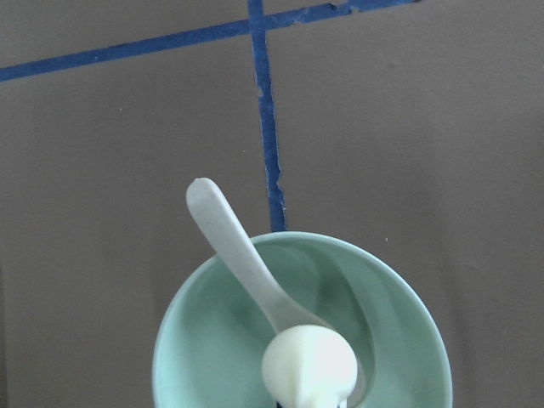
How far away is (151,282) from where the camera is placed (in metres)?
0.25

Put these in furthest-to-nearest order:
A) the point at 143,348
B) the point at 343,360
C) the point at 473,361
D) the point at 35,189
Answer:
the point at 35,189, the point at 143,348, the point at 473,361, the point at 343,360

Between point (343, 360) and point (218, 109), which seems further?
point (218, 109)

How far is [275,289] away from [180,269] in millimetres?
76

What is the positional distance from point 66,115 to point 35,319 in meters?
0.14

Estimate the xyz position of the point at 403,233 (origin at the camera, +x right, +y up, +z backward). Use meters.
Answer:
(0.076, -0.018, -0.230)

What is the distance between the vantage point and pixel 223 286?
0.21 metres

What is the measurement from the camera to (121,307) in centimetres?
25.6

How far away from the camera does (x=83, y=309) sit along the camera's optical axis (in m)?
0.26

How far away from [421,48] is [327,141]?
3.07 inches

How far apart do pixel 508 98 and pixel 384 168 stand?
8.0 centimetres

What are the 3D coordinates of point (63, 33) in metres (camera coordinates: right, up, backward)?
(-0.148, 0.120, -0.277)

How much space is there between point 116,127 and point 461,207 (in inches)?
8.85

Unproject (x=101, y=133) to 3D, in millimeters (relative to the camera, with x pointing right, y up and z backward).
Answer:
(-116, 47, -267)

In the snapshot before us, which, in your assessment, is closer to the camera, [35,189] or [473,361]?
[473,361]

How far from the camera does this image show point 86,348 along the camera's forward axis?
25.9 centimetres

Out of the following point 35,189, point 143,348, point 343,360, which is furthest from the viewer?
point 35,189

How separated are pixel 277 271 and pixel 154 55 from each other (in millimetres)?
167

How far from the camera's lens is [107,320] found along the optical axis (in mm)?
257

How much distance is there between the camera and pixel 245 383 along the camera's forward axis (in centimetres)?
22.5

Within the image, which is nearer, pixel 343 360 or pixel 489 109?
pixel 343 360

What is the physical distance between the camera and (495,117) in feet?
0.74

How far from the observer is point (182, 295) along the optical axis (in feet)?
0.63
